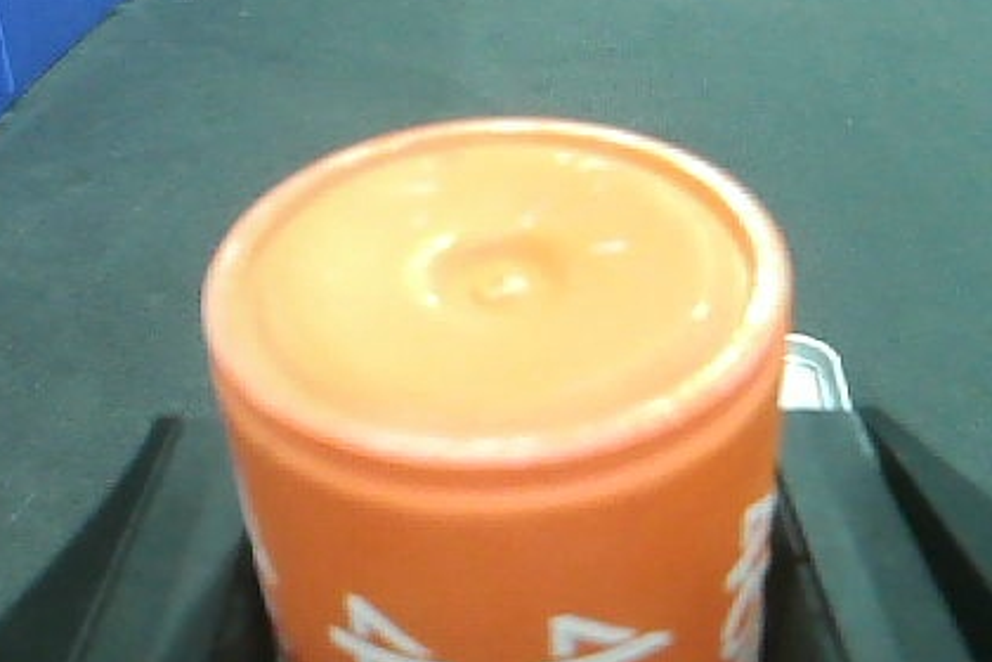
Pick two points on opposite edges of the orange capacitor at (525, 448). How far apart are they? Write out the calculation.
Physical span: about 3.9 cm
Edges: (232, 448), (778, 448)
Span in the image = 778 - 232 = 546 px
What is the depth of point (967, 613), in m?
0.081
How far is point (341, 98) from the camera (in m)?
0.759
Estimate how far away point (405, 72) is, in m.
0.795
